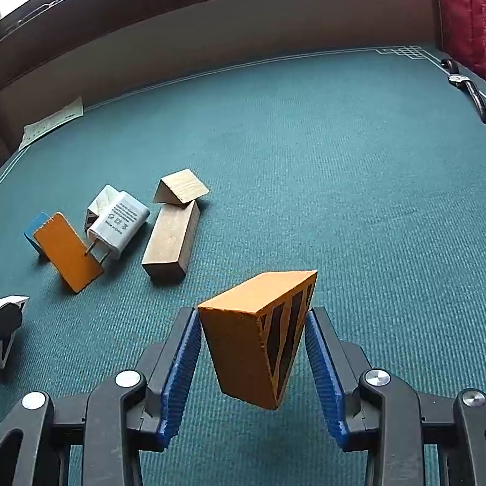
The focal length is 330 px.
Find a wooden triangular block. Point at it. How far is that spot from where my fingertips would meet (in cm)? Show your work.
Where the fingertips would meet: at (259, 321), depth ≈ 12.9 cm
Wooden triangular block: at (180, 188), depth ≈ 24.1 cm
Ahead = object depth - fingertip depth = 24.1 - 12.9 = 11.2 cm
Right of the fingertips ≈ -5.7 cm
Down from the fingertips ≈ -6.8 cm
Straight-line distance = √(ahead² + right² + down²) = √(11.2² + (-5.7)² + (-6.8)²) = 14.3 cm
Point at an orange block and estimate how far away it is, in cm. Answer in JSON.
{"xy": [55, 236], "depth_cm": 21.7}
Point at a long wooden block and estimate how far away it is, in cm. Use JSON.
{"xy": [168, 248], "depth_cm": 20.9}
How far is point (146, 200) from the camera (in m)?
0.28
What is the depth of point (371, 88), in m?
0.35
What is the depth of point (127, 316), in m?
0.19
